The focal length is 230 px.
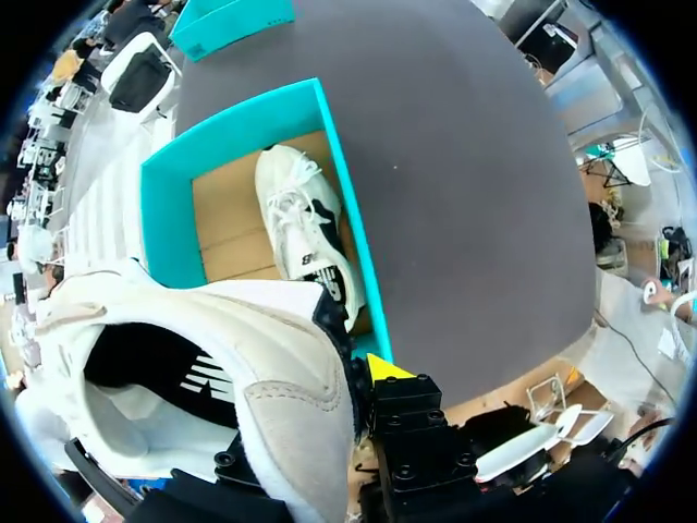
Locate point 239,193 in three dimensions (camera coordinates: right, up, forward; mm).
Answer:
(-187, 129, 357)

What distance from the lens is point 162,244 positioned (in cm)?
26.7

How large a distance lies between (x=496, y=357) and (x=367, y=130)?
509 millimetres

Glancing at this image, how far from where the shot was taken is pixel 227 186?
0.356 meters

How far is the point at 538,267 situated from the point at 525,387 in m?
1.580

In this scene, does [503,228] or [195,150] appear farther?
[503,228]

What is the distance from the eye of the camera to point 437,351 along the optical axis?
380mm

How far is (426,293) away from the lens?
1.218 feet

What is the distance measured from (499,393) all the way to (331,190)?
5.713 feet

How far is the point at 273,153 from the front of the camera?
0.949 feet

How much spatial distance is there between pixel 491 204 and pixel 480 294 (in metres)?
0.169

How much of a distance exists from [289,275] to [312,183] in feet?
0.419

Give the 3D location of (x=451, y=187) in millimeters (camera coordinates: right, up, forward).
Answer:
(182, 137, 353)

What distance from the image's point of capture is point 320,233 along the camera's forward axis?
0.889ft

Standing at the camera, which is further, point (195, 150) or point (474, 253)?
point (474, 253)

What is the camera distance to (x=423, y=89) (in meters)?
0.334

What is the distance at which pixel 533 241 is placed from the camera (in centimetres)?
35.6

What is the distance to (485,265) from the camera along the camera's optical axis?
0.364 metres

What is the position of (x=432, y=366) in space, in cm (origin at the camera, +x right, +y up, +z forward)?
(16.3, -18.7, 38.3)

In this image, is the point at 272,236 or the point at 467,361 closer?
the point at 272,236

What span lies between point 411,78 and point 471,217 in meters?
0.303
